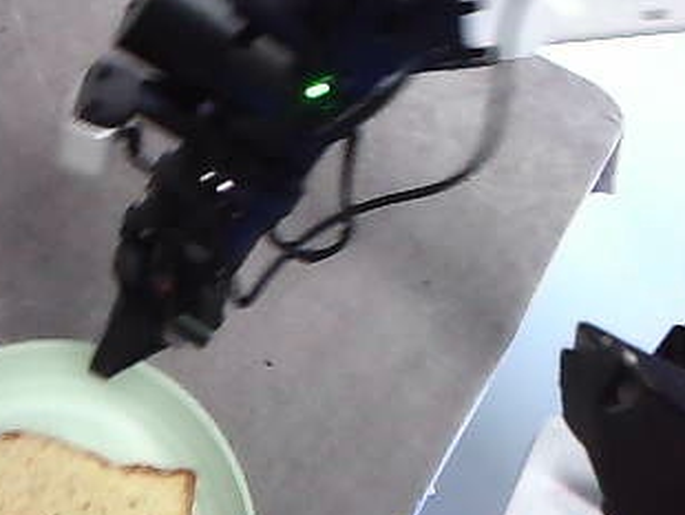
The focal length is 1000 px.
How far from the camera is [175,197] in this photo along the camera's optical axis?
17.86 inches

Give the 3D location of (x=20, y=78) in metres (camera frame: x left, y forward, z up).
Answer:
(0.269, 0.810, 0.149)

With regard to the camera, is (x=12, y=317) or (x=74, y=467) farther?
(x=12, y=317)

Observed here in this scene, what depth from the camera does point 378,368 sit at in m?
0.717

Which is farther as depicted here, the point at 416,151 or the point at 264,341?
the point at 416,151

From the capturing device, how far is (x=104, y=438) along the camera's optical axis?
56.8 cm

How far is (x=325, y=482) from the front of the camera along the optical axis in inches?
25.35

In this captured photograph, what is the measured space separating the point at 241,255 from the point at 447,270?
1.152 feet

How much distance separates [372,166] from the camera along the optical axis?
2.801 ft

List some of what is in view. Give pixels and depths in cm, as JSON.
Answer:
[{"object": "plate", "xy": [226, 513], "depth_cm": 55.0}]

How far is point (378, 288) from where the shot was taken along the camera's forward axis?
2.514 ft

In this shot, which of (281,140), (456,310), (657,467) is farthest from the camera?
(456,310)

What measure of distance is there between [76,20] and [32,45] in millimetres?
55

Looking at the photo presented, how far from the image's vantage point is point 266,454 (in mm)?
644

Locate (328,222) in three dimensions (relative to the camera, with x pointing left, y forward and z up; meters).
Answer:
(0.011, 0.771, 0.027)

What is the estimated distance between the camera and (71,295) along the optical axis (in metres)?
0.682

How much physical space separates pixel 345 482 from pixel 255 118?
0.995ft

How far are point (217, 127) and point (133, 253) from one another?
0.283ft
